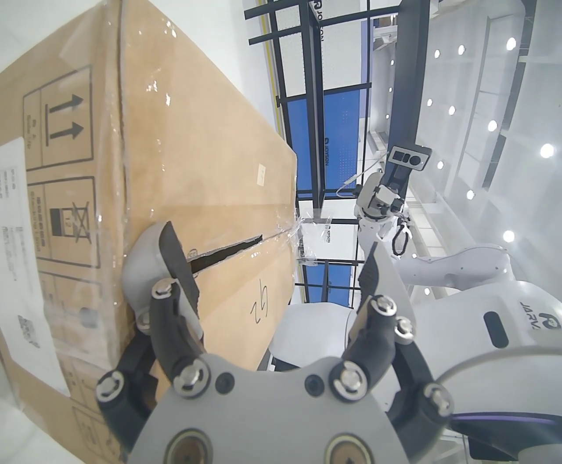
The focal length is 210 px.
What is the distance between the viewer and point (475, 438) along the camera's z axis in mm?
309

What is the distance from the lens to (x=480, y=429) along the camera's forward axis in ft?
0.970

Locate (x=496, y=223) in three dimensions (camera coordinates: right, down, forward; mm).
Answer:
(3835, -206, 3280)

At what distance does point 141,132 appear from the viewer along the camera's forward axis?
0.096m

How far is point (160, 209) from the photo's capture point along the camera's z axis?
112 millimetres

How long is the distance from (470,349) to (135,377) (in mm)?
495

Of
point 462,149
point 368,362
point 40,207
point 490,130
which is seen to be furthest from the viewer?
point 462,149

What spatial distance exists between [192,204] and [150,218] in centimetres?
3.6

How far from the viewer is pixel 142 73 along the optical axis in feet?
0.306

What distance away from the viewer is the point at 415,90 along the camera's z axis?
640mm

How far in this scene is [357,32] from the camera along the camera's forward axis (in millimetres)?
2083

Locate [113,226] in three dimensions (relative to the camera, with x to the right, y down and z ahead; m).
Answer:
(-0.065, -0.004, 0.085)

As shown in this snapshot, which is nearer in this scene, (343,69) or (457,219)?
(343,69)

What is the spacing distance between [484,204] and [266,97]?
416.3 centimetres

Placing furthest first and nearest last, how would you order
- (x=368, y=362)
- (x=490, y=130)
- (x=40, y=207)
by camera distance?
(x=490, y=130)
(x=40, y=207)
(x=368, y=362)

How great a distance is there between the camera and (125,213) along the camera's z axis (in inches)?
3.57

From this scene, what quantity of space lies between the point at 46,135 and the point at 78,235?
4.7cm

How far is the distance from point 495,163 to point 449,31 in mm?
2756

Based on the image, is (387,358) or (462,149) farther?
(462,149)

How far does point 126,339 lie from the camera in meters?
0.092

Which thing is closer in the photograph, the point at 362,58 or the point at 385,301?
the point at 385,301

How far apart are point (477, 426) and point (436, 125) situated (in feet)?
19.411

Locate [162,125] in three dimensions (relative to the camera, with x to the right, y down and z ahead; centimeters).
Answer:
(-5.6, -5.8, 10.9)
